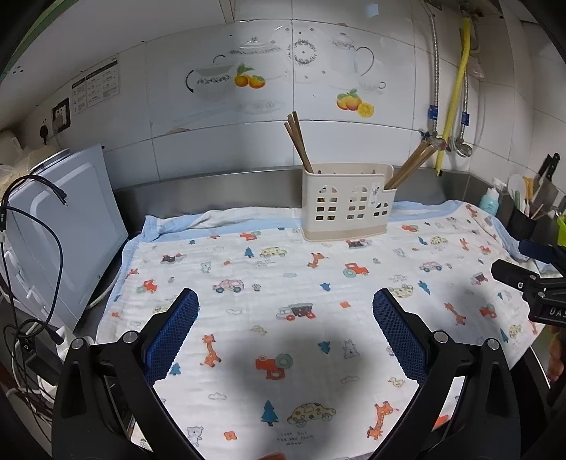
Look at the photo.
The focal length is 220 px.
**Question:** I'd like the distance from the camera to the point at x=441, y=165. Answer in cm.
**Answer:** 54.7 centimeters

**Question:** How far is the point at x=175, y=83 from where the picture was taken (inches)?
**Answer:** 13.8 inches

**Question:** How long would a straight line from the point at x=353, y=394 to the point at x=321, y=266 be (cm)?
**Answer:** 22.4 centimeters

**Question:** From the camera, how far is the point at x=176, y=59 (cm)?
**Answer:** 31.8 centimeters

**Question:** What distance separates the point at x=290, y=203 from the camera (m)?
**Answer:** 0.516 meters

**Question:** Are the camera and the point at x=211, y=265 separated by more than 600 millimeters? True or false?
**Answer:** false

